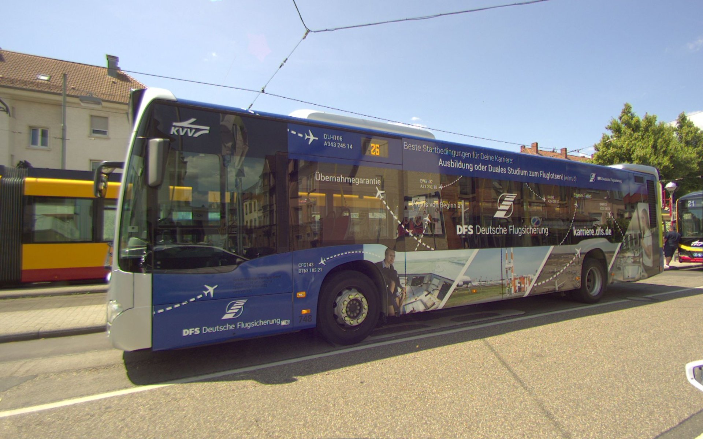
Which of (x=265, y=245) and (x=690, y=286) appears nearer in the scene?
(x=265, y=245)

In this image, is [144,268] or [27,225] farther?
[27,225]

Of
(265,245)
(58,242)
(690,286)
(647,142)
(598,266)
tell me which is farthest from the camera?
(647,142)

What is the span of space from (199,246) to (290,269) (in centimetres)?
147

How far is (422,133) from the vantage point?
570 cm

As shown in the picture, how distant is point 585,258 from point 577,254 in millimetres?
435

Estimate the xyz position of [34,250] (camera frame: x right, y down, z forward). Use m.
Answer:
(-8.58, 0.74, 9.68)

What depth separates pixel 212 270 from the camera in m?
3.87

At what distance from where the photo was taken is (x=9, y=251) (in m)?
9.50

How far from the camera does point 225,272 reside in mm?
3916

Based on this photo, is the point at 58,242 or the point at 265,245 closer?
the point at 265,245

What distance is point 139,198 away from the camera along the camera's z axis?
357 centimetres

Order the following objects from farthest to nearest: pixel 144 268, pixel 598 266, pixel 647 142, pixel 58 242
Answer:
pixel 647 142
pixel 58 242
pixel 598 266
pixel 144 268

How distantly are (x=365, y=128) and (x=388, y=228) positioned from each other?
347cm

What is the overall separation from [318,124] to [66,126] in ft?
88.0

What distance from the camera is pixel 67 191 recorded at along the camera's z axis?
10.1 m

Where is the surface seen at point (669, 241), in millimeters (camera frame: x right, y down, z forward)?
(13134, 765, 15018)

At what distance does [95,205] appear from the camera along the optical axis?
33.9 ft

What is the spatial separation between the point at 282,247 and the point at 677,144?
52.5 m

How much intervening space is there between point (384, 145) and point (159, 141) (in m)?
2.80

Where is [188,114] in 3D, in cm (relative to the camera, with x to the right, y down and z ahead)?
(-174, -109, 380)

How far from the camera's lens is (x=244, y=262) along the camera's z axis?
4.06 metres

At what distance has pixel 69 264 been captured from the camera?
32.9 ft
